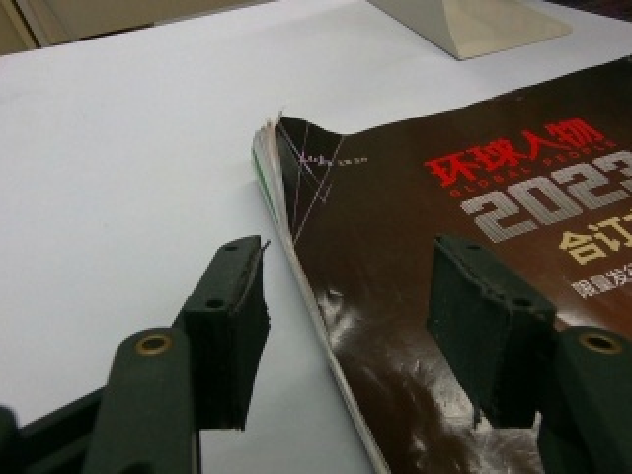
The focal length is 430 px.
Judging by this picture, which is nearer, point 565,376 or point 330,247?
point 565,376

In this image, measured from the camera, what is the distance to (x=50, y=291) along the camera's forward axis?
15.7 cm

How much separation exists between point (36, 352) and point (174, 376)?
10.7 centimetres

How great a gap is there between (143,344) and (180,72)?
0.25 meters

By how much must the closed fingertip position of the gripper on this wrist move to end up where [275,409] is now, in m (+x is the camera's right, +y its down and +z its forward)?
(-0.020, 0.040, 0.005)

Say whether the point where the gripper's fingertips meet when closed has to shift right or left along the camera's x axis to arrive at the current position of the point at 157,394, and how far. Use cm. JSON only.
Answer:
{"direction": "left", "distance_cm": 3.0}

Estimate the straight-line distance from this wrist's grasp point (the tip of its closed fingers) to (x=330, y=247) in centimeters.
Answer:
3.3

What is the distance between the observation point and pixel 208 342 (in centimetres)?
7.2

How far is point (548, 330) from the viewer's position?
0.07 metres

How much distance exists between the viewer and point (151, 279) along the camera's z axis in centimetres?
15.6

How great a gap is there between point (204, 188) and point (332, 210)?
6.5 centimetres

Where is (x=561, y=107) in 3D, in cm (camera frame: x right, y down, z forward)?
(11.5, -6.0, 20.0)

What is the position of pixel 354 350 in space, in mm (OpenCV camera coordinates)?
(11, 32, 121)

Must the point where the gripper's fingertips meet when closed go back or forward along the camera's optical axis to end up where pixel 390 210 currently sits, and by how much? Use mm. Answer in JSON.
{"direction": "forward", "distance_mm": 48}

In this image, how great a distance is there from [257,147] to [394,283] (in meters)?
0.08

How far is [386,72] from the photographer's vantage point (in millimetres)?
250

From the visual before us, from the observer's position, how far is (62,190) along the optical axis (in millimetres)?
199

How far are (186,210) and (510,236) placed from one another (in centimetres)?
12.7

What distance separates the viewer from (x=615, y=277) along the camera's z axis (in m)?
0.13

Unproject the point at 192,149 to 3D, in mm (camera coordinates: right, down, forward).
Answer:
(-62, -44, 213)

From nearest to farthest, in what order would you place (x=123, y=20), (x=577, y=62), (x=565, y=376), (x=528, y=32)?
(x=565, y=376), (x=577, y=62), (x=528, y=32), (x=123, y=20)

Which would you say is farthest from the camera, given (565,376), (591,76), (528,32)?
(528,32)

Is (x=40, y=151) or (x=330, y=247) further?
(x=40, y=151)

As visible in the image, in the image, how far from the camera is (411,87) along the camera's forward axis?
236mm

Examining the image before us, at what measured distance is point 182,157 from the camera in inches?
8.22

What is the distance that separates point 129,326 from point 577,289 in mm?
144

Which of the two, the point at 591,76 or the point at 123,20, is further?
the point at 123,20
